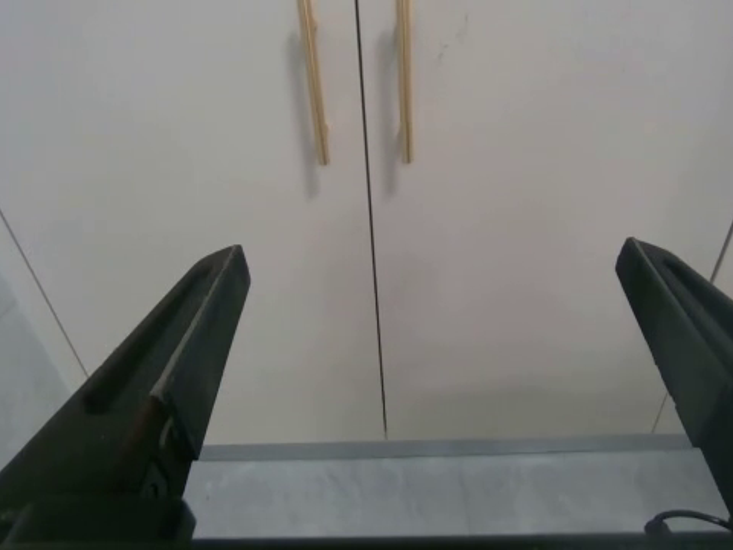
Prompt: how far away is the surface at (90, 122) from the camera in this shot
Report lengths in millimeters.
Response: 470 millimeters

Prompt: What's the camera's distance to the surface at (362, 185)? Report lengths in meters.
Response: 0.490 meters

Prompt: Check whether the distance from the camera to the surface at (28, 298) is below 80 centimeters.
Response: yep

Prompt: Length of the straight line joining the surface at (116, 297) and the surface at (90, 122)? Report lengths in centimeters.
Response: 19.9 centimeters

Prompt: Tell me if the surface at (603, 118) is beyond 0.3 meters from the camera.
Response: yep

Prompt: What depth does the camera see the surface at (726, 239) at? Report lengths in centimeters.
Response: 50.5 centimeters

